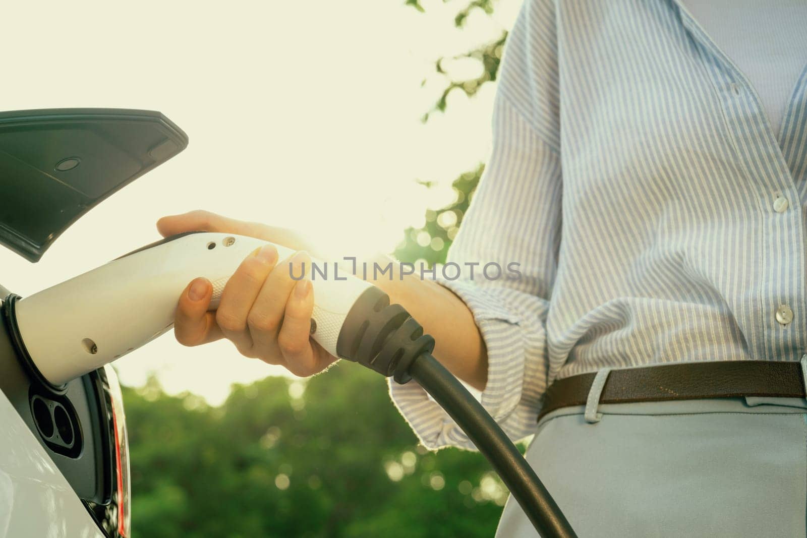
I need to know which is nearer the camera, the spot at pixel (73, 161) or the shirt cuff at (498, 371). spot at pixel (73, 161)
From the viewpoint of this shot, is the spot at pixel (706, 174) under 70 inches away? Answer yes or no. yes
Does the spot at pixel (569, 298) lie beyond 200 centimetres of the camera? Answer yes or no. no
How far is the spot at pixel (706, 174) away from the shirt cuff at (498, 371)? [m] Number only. 0.240
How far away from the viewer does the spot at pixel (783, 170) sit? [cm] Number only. 87.4
